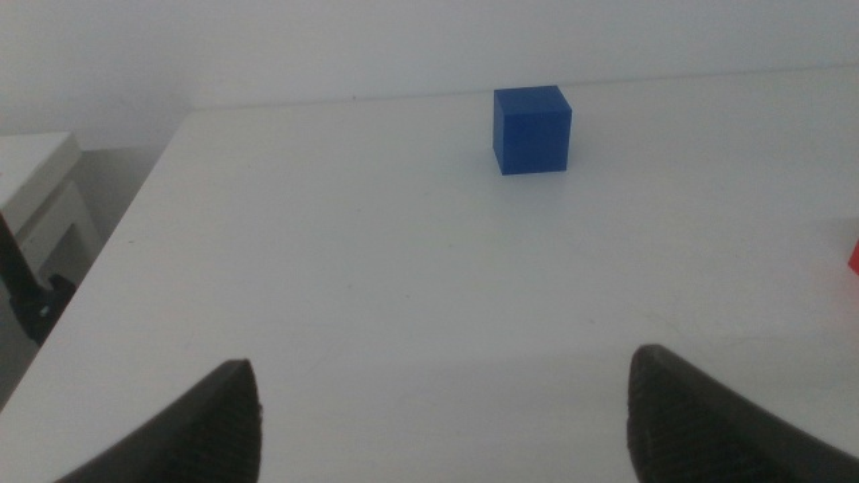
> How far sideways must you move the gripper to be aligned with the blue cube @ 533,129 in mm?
73 to the right
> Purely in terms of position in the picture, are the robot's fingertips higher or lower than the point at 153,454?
Higher.
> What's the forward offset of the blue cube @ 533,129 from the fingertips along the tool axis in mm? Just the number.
342
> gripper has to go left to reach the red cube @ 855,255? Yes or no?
No.
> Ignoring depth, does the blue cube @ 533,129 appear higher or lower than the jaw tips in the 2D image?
Higher.
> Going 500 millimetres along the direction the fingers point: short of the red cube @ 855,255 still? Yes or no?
No.
